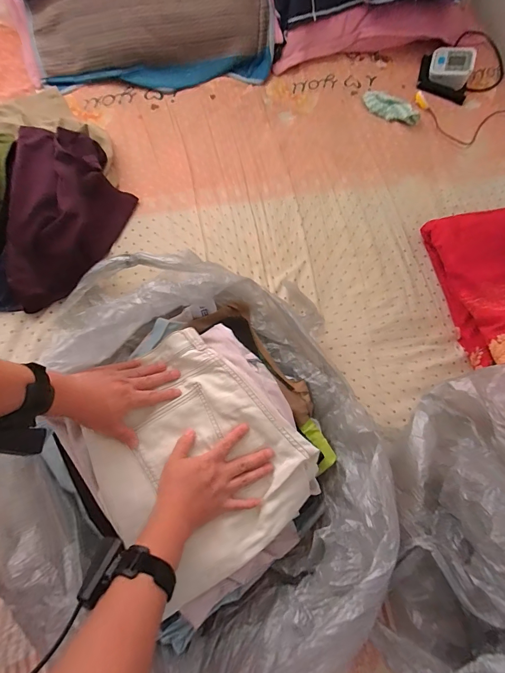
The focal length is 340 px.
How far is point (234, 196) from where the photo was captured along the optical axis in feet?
2.757

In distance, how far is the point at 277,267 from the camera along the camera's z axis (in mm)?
777

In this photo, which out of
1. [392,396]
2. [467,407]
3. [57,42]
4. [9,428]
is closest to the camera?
[9,428]

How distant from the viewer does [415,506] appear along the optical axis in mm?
545

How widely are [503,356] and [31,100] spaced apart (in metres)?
1.279

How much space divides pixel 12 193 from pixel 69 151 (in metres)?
0.162

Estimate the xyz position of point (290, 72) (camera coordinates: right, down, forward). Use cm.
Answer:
(11.2, -78.3, 100.7)

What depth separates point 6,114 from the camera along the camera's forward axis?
2.819 feet

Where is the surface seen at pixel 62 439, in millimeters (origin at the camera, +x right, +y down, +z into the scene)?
(-295, 161, 528)

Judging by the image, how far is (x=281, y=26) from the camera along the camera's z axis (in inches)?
38.17

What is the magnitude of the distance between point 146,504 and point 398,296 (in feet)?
2.157

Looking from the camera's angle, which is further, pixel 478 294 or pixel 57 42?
pixel 57 42

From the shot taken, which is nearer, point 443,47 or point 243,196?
point 243,196

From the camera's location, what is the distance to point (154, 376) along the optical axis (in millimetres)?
576

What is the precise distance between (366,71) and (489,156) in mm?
439

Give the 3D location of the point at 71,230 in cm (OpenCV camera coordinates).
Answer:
(-35.5, -20.8, 66.8)

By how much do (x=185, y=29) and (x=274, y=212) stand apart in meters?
0.627

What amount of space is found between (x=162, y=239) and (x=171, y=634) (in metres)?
0.727

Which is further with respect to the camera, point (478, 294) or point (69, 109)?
point (69, 109)

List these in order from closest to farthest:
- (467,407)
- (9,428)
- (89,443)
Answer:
(9,428) → (89,443) → (467,407)

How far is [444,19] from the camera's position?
0.998 m

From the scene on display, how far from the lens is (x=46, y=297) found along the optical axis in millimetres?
674

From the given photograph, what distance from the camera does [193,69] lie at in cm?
97.1
